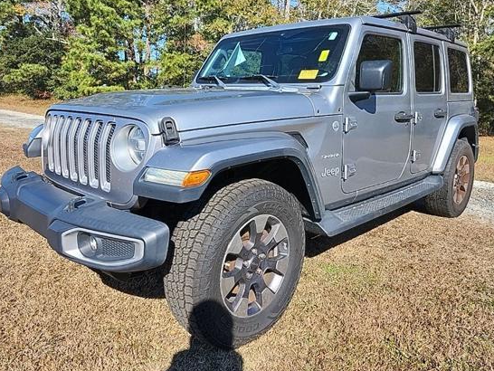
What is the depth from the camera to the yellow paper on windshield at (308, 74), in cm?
331.6
